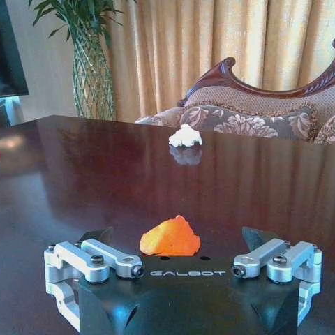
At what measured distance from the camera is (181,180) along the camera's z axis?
347 mm

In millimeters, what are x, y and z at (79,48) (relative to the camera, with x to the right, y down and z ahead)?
(-624, -842, 1920)

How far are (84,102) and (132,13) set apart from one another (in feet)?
2.990

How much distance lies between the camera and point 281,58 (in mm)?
1939

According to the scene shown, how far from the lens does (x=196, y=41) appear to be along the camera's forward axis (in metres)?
2.204

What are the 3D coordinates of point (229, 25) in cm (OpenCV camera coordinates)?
(46.0, -106.5, 203.2)

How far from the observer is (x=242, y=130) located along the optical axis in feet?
4.585

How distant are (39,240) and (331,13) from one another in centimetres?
209.8

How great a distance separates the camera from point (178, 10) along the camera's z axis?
2173 mm

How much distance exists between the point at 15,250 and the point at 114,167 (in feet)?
0.605

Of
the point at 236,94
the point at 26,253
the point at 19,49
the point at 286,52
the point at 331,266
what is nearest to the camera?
the point at 331,266

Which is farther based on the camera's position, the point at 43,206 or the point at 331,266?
the point at 43,206

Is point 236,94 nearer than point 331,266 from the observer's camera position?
No

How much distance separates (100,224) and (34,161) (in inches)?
9.44

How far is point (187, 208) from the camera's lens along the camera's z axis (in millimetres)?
289

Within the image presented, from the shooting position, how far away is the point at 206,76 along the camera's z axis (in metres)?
1.709

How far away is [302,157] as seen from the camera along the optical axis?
0.385 meters
